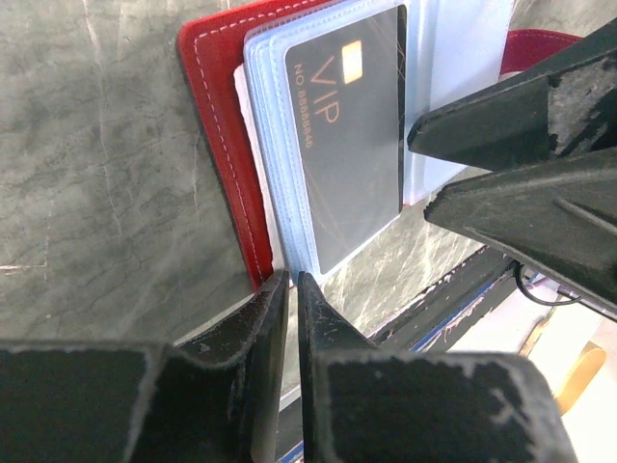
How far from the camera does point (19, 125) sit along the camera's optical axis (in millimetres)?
79

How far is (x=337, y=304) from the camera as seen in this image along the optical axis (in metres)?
0.20

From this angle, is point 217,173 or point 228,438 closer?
point 228,438

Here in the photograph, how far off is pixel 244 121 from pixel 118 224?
0.146 feet

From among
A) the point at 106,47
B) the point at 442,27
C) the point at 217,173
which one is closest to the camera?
the point at 106,47

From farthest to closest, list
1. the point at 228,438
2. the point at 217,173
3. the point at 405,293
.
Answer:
1. the point at 405,293
2. the point at 217,173
3. the point at 228,438

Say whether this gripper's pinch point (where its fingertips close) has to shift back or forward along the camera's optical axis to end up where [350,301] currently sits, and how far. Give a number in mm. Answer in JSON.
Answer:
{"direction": "forward", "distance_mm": 56}

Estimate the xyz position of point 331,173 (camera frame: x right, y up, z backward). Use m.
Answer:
(0.008, 0.021, -0.129)

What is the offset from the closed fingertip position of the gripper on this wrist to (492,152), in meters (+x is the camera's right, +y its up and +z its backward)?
(0.074, 0.052, -0.003)

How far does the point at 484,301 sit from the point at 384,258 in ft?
0.70

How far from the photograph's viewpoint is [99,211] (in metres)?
0.10

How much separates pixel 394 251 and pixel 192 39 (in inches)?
6.15

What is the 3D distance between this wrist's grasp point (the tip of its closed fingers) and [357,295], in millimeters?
65

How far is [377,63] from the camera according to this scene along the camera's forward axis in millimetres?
123

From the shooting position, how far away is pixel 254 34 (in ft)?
0.32

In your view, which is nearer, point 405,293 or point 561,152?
point 561,152

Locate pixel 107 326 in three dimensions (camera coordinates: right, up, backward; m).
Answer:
(-0.061, -0.028, -0.113)

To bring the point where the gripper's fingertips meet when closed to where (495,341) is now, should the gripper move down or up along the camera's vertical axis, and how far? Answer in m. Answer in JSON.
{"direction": "down", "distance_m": 0.133}

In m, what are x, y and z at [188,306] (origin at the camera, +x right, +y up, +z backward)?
(-0.041, -0.025, -0.131)

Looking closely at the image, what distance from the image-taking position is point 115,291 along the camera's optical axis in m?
0.11

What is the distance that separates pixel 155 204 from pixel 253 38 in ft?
0.17

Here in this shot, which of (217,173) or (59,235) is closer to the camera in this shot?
(59,235)

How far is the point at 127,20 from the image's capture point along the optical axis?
0.08 meters

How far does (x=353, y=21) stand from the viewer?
0.357 feet

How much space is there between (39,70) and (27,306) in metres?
0.06

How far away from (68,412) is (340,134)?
4.32 inches

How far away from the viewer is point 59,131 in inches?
3.29
